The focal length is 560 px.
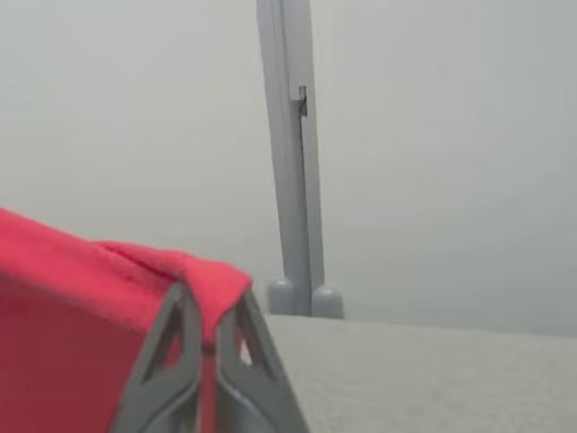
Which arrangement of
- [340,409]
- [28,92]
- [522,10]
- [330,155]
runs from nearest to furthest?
[340,409] → [522,10] → [330,155] → [28,92]

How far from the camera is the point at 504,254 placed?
2.202ft

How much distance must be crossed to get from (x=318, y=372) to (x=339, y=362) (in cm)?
2.0

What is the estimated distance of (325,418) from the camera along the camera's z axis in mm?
328

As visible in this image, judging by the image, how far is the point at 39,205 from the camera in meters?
0.840

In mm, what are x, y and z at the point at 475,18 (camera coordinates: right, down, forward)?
(182, -195, 594)

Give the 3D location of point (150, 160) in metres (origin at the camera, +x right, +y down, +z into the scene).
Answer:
(-0.193, -0.079, 0.764)

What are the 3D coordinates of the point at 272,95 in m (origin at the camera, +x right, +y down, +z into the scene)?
(-0.021, -0.147, 0.690)

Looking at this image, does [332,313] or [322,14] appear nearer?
[322,14]

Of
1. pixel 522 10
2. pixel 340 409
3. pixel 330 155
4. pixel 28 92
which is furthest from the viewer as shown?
pixel 28 92

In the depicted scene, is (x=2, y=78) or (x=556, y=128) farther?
(x=2, y=78)

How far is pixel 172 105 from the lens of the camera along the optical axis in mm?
724

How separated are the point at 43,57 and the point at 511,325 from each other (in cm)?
69.8

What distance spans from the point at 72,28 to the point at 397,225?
49.2 centimetres

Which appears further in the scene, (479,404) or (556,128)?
(556,128)

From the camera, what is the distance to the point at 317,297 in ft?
2.483

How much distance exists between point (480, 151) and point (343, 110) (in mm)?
153

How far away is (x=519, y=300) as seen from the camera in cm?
68.4

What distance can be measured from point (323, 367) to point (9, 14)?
0.660 m

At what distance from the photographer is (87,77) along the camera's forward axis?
0.741 meters

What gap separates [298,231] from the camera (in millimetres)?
753

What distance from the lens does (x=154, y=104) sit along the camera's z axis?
28.73 inches

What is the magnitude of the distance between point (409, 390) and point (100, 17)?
1.954 ft
